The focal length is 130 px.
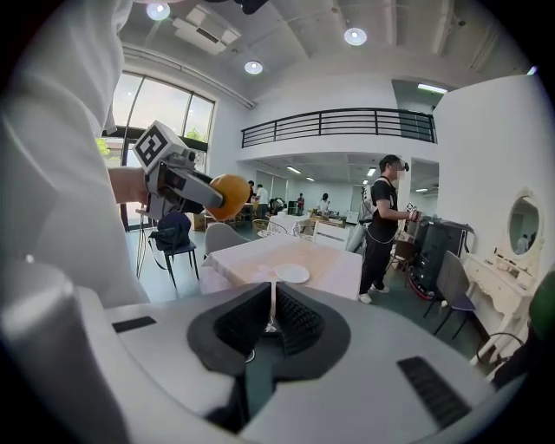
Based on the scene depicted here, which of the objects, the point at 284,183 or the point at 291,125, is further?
the point at 284,183

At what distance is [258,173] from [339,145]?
390.2 cm

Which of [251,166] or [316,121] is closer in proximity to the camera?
[316,121]

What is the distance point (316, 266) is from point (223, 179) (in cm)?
62.6

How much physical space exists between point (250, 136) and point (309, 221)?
13.765ft

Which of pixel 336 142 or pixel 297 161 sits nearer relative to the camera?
pixel 336 142

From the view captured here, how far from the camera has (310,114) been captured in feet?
10.714

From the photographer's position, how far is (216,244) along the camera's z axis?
1118 mm

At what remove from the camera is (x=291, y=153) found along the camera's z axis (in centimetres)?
371.9

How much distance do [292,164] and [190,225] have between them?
4793mm

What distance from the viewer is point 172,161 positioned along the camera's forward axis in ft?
0.527

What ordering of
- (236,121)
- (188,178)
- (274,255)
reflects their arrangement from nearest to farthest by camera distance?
(188,178)
(274,255)
(236,121)

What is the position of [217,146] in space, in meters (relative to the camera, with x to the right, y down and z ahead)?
(-2.125, -2.636, 4.081)

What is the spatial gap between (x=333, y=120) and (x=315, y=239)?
3.598 meters

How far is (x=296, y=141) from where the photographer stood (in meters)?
3.607

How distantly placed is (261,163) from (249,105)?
8.588 ft

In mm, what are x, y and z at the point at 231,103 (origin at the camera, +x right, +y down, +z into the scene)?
(-1783, -4539, 3958)

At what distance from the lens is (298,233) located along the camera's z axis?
213.0cm

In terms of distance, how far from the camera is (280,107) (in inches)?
149.75

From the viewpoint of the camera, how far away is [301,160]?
4.683 metres

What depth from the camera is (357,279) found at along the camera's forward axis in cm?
53.6

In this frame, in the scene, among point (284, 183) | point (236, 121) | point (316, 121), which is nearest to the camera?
point (316, 121)

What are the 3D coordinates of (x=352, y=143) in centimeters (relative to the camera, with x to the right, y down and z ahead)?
(191.4, -194.2, 278.2)
